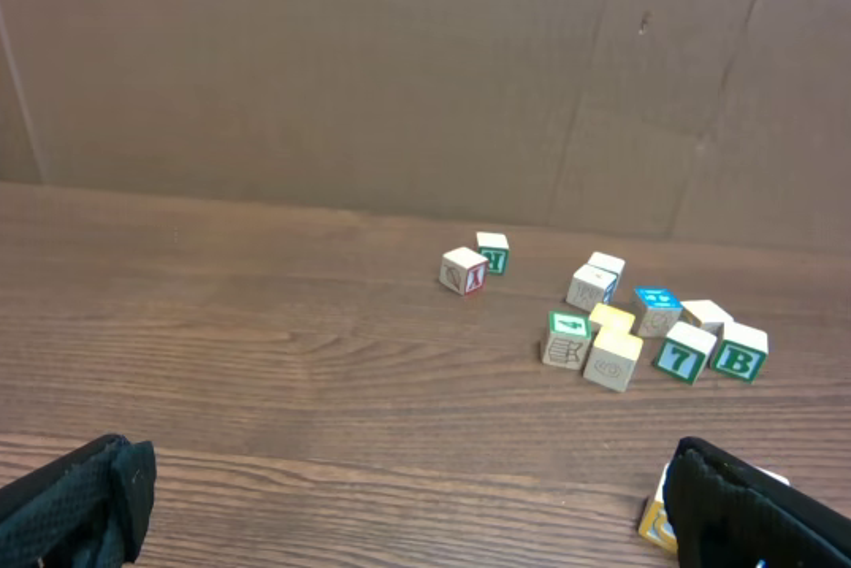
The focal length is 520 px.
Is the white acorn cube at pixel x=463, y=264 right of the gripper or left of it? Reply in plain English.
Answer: Should be right.
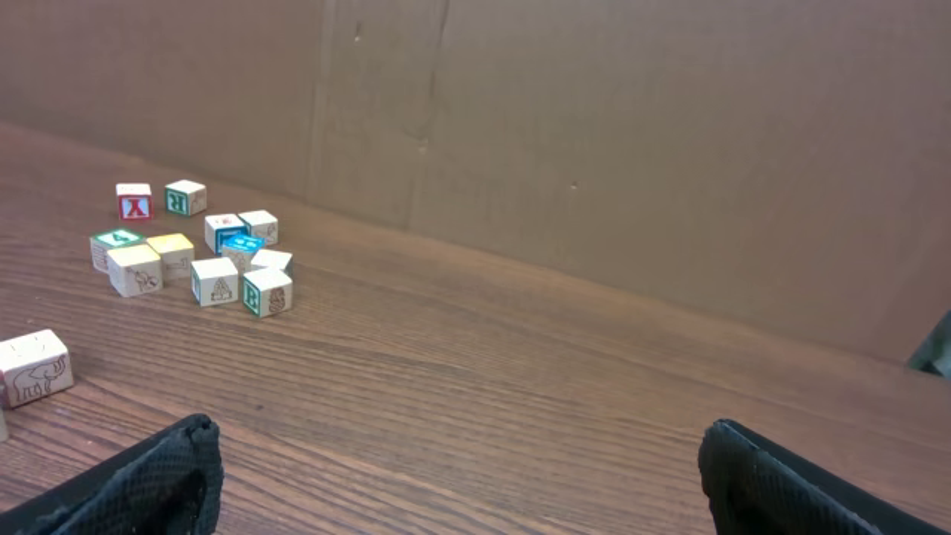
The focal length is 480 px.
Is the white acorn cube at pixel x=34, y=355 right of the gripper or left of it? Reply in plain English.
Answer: Should be left.
